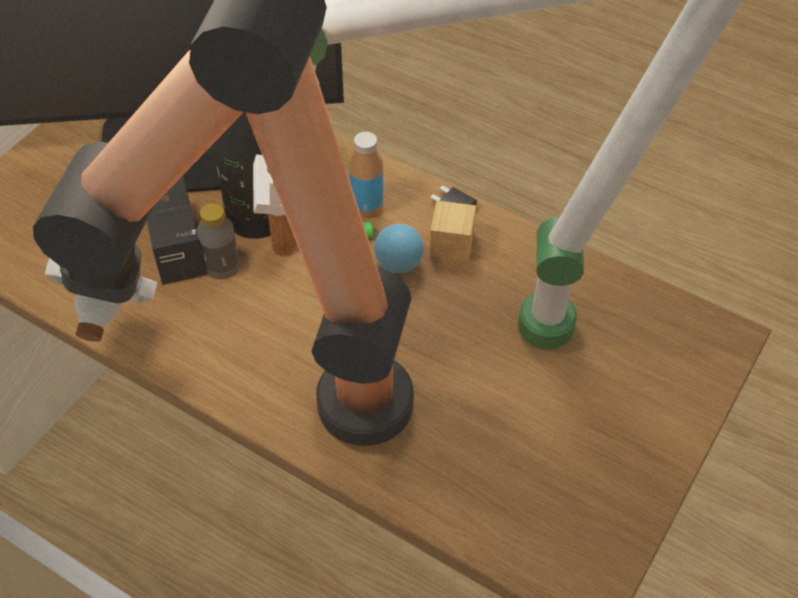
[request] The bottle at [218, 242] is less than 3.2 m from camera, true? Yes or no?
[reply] Yes.
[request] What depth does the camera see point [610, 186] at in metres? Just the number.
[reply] 1.18
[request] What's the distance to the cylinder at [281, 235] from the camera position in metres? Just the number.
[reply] 1.47
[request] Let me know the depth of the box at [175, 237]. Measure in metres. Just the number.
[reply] 1.42
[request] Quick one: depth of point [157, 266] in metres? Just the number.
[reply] 1.44
